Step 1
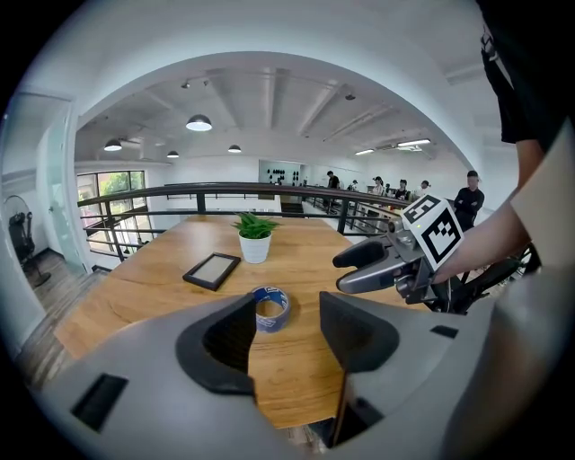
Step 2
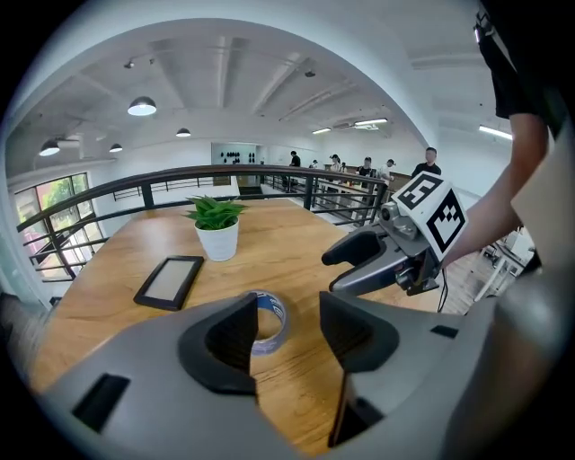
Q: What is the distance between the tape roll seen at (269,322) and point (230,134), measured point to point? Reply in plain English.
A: The tape roll seen at (269,322) and point (230,134) sit about 611 cm from each other.
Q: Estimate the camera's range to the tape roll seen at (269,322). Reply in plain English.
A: The tape roll seen at (269,322) appears at a camera distance of 20 cm.
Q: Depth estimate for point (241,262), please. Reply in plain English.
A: Point (241,262) is at a depth of 33 cm.
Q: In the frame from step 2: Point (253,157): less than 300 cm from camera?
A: no
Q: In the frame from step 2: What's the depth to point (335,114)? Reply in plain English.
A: The image puts point (335,114) at a depth of 406 cm.
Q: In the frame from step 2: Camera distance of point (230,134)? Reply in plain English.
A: Measured from the camera, point (230,134) is 444 cm away.
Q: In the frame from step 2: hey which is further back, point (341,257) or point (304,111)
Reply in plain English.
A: Of the pair point (341,257) and point (304,111), the one farther out is point (304,111).
